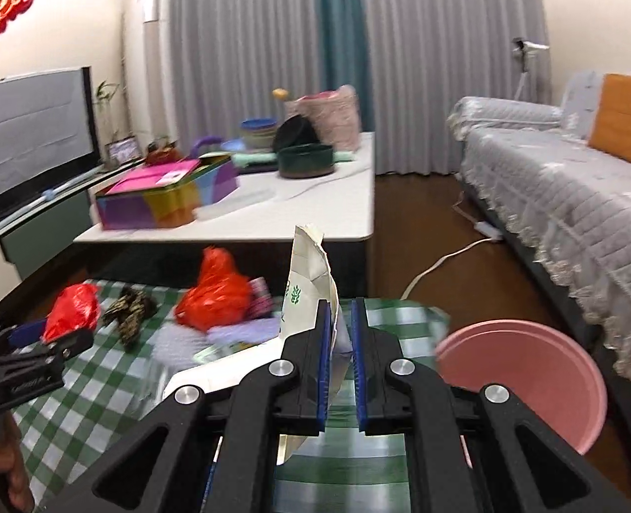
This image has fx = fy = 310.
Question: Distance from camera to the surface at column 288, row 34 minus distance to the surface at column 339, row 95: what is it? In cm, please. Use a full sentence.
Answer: Depth-wise, the surface at column 288, row 34 exceeds the surface at column 339, row 95 by 90.4 centimetres.

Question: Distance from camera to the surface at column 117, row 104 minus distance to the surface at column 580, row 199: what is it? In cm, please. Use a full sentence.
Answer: Depth-wise, the surface at column 117, row 104 exceeds the surface at column 580, row 199 by 108.4 centimetres.

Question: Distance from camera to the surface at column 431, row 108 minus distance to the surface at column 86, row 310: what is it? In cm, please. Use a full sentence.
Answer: Depth-wise, the surface at column 431, row 108 exceeds the surface at column 86, row 310 by 165.3 centimetres.

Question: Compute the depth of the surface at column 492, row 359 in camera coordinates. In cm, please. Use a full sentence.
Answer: Seen from the camera, the surface at column 492, row 359 lies at a depth of 39.3 centimetres.

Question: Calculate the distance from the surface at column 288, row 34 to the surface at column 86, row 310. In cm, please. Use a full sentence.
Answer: The Euclidean distance from the surface at column 288, row 34 to the surface at column 86, row 310 measures 223.4 centimetres.

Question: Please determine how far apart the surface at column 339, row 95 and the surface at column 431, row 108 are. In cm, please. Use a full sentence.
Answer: The surface at column 339, row 95 and the surface at column 431, row 108 sit about 136.7 centimetres from each other.

